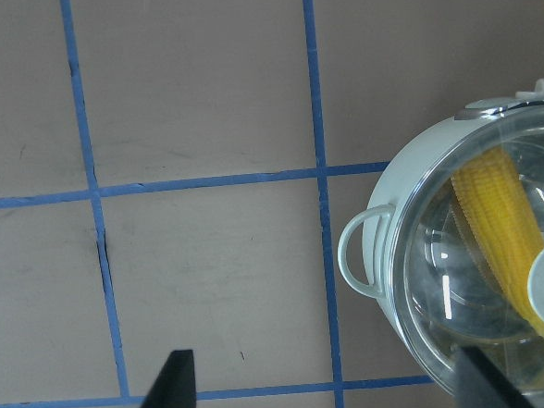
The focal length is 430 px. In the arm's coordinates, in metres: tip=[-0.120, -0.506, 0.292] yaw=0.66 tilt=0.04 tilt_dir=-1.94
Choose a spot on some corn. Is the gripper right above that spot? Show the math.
Corn: at (494, 203)
Where the gripper would land: (310, 223)
Offset right in the image ≈ 0.149 m
Offset up in the image ≈ 0.032 m
Image right, in the arm's axes = (cos(yaw), sin(yaw)) = (cos(0.66), sin(0.66)) = (0.790, 0.613)
Image up, in the arm's axes = (-sin(yaw), cos(yaw)) = (-0.613, 0.790)
Move = offset right × image right + offset up × image up = 0.149 × (0.790, 0.613) + 0.032 × (-0.613, 0.790) = (0.098, 0.117) m
Goal = tip + move = (-0.120, -0.506) + (0.098, 0.117) = (-0.022, -0.389) m
Distance to move = √(0.098² + 0.117²) = 0.153 m
Lined up (within 0.02 m)? 0.153 ≥ 0.02, so no
